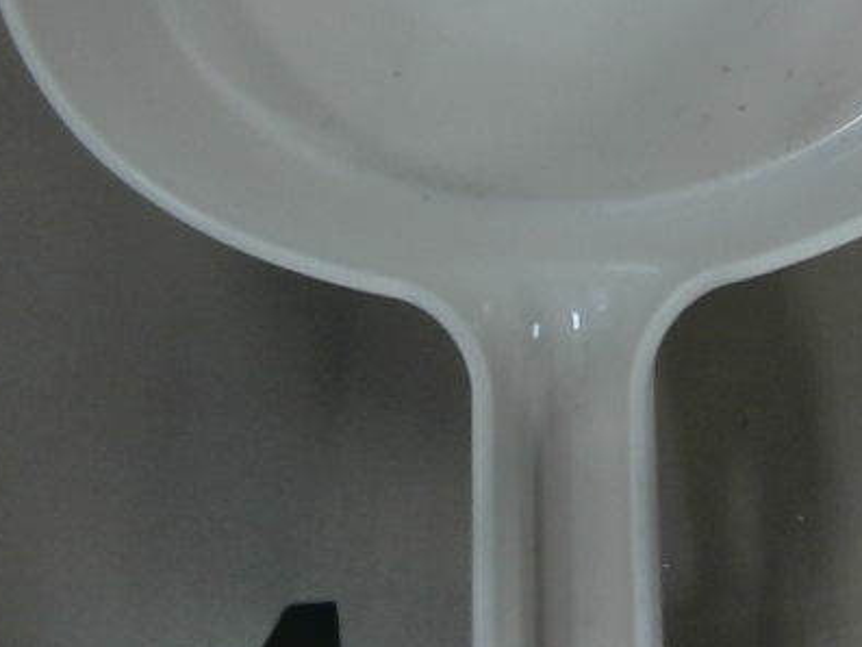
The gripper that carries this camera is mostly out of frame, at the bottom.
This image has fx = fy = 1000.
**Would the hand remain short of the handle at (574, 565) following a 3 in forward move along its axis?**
no

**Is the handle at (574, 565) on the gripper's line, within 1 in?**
yes

